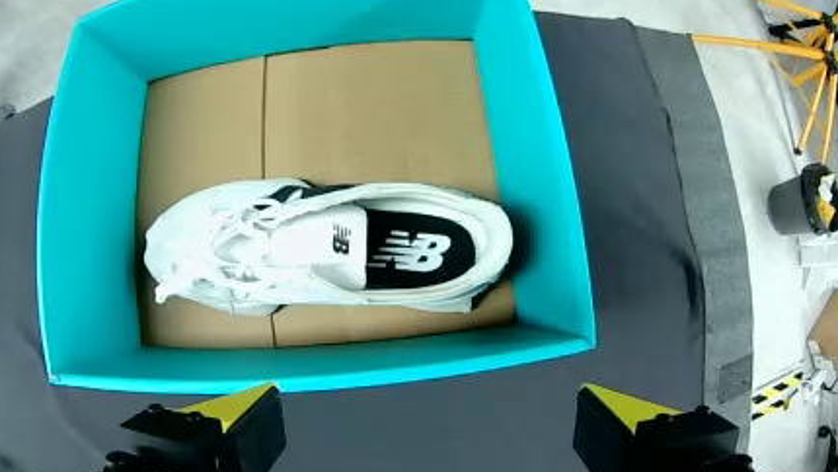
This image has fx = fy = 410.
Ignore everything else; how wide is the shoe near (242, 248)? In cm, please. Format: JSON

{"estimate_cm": 7.5}

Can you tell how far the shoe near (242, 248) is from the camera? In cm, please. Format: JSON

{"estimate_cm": 25.5}

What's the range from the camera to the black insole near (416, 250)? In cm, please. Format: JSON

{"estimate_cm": 30.2}

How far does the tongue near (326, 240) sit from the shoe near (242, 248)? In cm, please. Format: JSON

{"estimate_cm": 6.0}

